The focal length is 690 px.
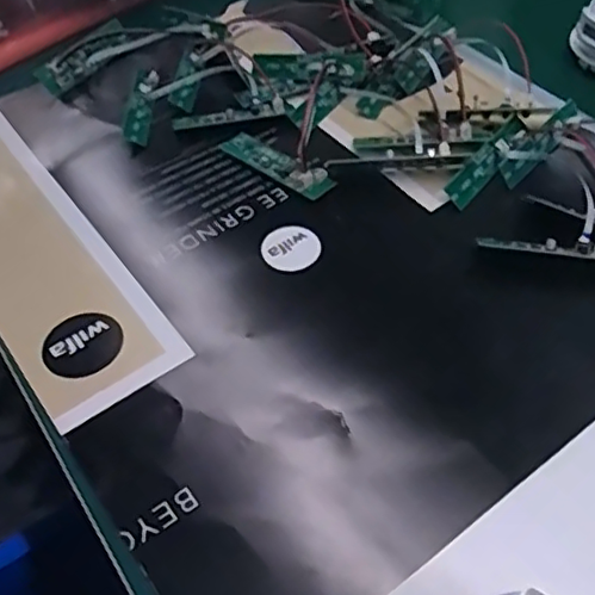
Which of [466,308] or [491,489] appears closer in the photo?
[491,489]

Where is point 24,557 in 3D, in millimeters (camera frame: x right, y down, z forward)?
(-191, 182, 484)

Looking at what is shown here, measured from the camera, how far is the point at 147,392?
1.141 feet

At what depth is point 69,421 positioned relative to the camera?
340 millimetres

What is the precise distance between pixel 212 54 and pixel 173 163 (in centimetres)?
11.1

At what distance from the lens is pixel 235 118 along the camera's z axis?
1.575 ft

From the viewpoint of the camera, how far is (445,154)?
426mm

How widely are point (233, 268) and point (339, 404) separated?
11.2 centimetres

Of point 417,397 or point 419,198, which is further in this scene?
point 419,198

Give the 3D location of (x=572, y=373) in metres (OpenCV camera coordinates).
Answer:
(0.133, 0.037, 0.330)

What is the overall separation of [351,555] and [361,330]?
0.117 meters

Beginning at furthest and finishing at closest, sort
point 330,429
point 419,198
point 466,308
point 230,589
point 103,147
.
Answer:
point 103,147, point 419,198, point 466,308, point 330,429, point 230,589

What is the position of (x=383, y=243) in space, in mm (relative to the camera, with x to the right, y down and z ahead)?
(50, -31, 402)

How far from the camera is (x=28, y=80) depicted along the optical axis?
0.533 meters

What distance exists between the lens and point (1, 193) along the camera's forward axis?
1.461ft

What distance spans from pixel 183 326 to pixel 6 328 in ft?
0.304

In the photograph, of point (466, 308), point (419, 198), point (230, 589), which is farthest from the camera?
point (419, 198)

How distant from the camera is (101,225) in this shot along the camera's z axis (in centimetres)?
42.8

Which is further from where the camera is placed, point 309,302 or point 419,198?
point 419,198

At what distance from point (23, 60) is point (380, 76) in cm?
28.2

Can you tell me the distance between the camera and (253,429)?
0.327 meters

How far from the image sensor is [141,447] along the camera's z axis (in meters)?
0.325

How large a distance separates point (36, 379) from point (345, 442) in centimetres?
16.0
